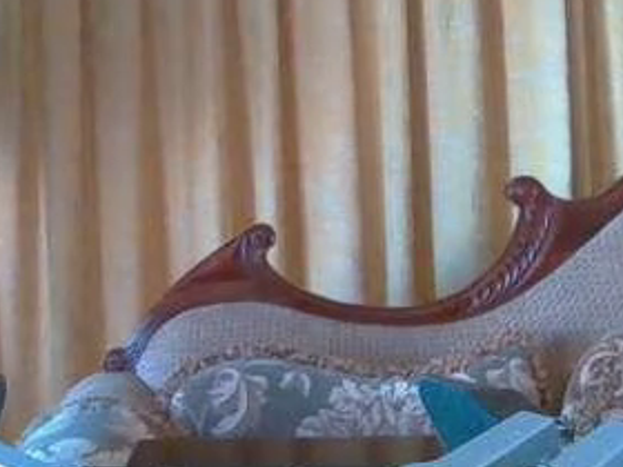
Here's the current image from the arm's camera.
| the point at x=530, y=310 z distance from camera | 1.89 meters |
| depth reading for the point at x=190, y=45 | 2.36 meters |
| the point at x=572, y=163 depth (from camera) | 2.40 meters |
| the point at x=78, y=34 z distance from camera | 2.34 meters |
